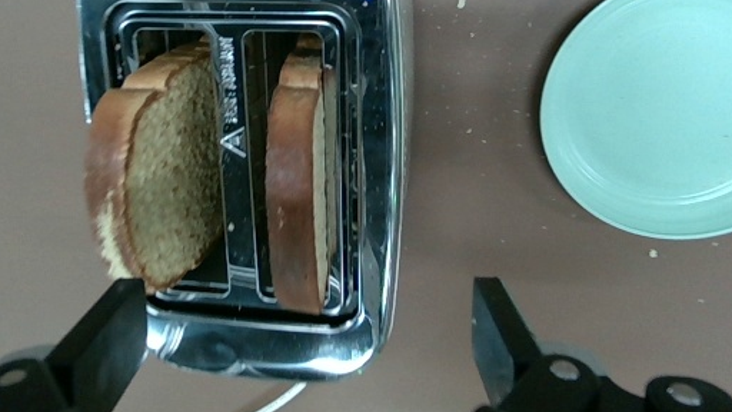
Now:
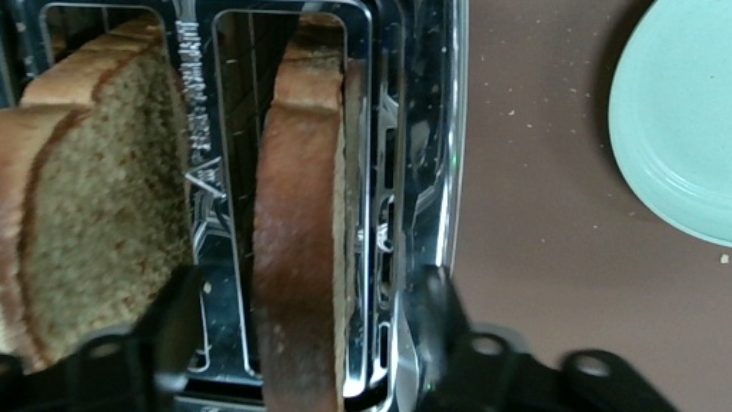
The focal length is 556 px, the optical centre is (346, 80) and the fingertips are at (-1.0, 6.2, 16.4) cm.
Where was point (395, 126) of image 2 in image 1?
[356, 103]
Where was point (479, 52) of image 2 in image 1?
[440, 81]
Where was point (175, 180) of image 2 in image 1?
[209, 157]
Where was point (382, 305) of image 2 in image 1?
[353, 238]
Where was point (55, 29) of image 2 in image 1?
[140, 45]
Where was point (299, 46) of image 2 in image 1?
[295, 55]
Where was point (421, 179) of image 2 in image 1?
[373, 138]
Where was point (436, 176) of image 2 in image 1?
[384, 136]
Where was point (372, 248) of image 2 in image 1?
[344, 196]
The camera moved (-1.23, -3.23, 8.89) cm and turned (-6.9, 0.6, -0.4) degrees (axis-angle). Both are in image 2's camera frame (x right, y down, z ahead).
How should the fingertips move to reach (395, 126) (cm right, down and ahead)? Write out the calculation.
In image 1: (356, 103)
Lens distortion: small
Corrected for the turn = (356, 103) rotated by (6.9, -0.6, 0.4) degrees = (350, 36)
Parallax in y = 36 - 126 = -90 px
Pixels from centre = 36 - 80 = -44 px
Depth = (focal length * move down - pixels from centre * move ahead) / parallax = (556 * (-3.23) - (-44) * 8.89) / (-90) = (-1795.88 - (-391.16)) / (-90) = -1404.72 / (-90) = 15.6 cm
Right of the camera = (x - centre x) * depth / focal length = (395 - 346) * 15.6 / 556 = 1.4 cm
Down from the camera = (y - centre y) * depth / focal length = (126 - 80) * 15.6 / 556 = 1.3 cm
From the fingertips = (right, down, depth) - fingertips = (1.4, 1.3, 15.6) - (-1.0, 6.2, 16.4) = (2.4, -4.9, -0.8) cm
Would closing now pinch that exact spot? no
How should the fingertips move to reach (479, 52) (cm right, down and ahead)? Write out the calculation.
In image 1: (440, 81)
Lens distortion: small
Corrected for the turn = (440, 81) rotated by (6.9, -0.6, 0.4) degrees = (435, 14)
Parallax in x = 435 - 479 = -44 px
Pixels from centre = 435 - 346 = 89 px
Depth = (focal length * move right - pixels from centre * move ahead) / parallax = (556 * (-1.23) - 89 * 8.89) / (-44) = (-683.88 - 791.21) / (-44) = -1475.09 / (-44) = 33.5 cm
Right of the camera = (x - centre x) * depth / focal length = (479 - 346) * 33.5 / 556 = 8.0 cm
Down from the camera = (y - centre y) * depth / focal length = (52 - 80) * 33.5 / 556 = -1.7 cm
From the fingertips = (right, down, depth) - fingertips = (8.0, -1.7, 33.5) - (-1.0, 6.2, 16.4) = (9.0, -7.9, 17.1) cm
Would closing now pinch that exact spot? no
